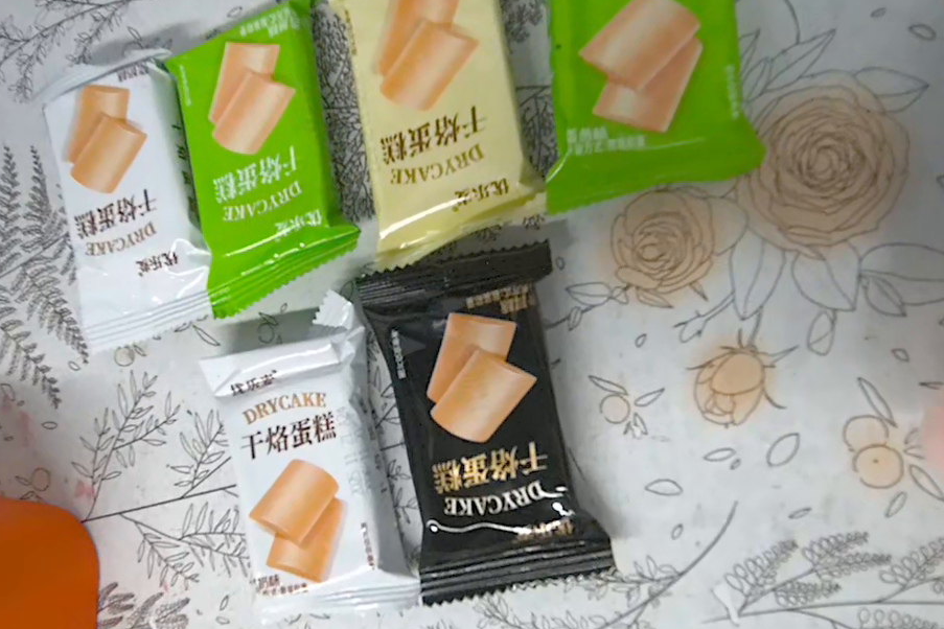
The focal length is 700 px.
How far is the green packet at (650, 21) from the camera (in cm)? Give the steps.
Actual size: about 4.4 cm
Edge pixels: (551, 30), (735, 14)
Size in pixels = sqrt((735 - 551)^2 + (30 - 14)^2) = 185 px
Distance from the camera = focal length * actual size / size in pixels = 700 * 4.4 / 185 = 16.6 cm
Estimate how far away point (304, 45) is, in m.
0.209
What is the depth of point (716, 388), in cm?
18.4
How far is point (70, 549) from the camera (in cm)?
23.7
